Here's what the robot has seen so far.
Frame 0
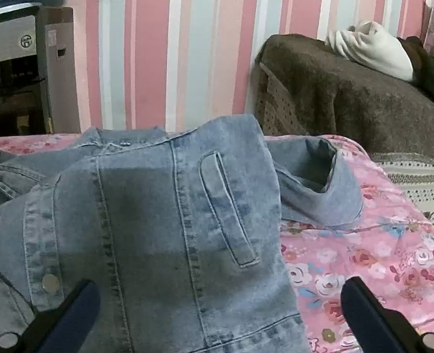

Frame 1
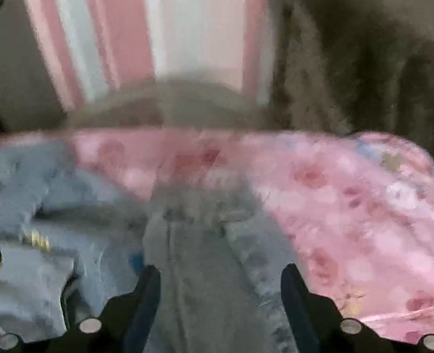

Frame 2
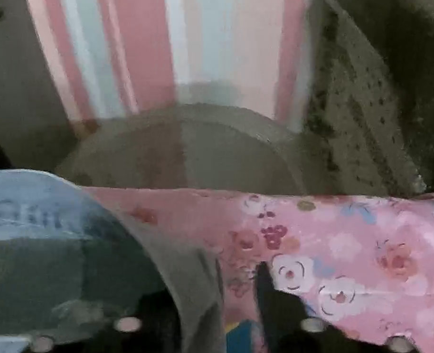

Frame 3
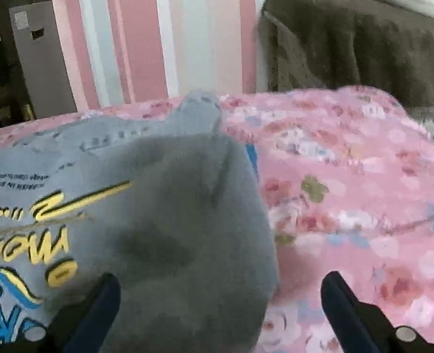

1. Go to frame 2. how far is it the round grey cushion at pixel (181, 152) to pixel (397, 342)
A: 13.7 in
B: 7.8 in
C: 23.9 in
C
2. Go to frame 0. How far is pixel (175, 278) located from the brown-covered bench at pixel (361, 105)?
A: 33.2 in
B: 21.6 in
B
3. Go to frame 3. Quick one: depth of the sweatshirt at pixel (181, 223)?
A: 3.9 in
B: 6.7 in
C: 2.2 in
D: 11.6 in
B
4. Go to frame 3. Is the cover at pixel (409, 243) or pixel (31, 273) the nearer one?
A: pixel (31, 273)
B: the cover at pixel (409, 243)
A
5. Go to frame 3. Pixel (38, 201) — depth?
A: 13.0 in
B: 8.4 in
B
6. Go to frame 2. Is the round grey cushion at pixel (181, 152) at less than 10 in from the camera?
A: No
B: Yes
A
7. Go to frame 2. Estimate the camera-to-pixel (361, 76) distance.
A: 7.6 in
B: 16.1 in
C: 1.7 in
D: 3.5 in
B
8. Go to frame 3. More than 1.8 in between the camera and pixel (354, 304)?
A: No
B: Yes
B
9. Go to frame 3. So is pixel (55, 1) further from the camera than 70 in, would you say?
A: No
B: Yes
A
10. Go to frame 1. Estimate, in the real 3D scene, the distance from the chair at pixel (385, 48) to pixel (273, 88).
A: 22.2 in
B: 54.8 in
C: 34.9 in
A
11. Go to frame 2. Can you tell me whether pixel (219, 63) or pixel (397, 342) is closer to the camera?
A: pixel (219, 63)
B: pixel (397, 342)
B
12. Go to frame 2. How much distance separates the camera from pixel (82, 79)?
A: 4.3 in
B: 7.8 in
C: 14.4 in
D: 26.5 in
D
